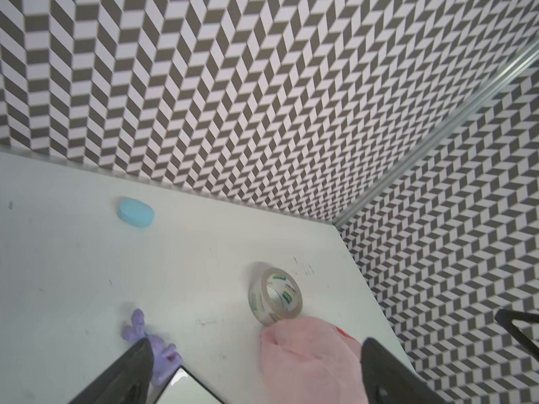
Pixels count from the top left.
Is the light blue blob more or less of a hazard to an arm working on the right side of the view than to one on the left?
less
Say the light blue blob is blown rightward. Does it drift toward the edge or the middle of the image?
the middle
